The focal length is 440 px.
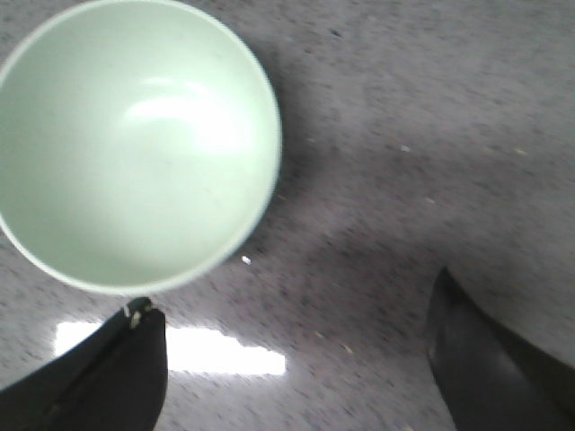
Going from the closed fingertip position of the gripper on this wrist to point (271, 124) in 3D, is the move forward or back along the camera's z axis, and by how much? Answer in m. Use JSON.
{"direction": "forward", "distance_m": 0.083}

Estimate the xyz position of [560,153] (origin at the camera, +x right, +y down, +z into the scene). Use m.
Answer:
(0.155, -0.029, 0.251)

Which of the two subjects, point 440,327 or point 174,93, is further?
point 174,93

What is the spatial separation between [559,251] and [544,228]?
15 millimetres

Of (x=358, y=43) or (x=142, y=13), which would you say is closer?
(x=142, y=13)

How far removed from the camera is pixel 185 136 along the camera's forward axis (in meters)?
0.260

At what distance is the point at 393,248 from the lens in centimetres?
24.5

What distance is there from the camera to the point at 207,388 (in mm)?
236

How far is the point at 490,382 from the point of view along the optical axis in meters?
0.083

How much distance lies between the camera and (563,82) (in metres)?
0.258

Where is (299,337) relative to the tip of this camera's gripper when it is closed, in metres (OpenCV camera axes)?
(0.005, 0.039, 0.122)

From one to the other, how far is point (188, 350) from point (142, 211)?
81mm

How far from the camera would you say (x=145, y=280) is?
0.198 m

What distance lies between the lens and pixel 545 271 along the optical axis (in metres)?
0.241

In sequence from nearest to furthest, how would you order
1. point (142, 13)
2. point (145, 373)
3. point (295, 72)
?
point (145, 373)
point (142, 13)
point (295, 72)

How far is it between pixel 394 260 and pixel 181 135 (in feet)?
0.465

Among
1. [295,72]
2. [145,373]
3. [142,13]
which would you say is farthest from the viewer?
[295,72]

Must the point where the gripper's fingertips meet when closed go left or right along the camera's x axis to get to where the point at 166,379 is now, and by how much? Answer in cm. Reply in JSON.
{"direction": "left", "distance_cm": 3.4}

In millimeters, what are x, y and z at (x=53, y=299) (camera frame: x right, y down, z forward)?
(-128, 52, 247)

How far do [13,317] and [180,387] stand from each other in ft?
0.330

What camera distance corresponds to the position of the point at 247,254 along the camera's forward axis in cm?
24.7

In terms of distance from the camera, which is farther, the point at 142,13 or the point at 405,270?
the point at 405,270

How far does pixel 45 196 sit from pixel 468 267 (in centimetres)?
22.5

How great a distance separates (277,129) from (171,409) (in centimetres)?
15.7

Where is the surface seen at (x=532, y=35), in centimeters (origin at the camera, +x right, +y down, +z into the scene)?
(14.6, -10.0, 26.3)

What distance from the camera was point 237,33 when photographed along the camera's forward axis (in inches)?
10.57

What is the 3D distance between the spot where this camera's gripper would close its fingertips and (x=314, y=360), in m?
0.131
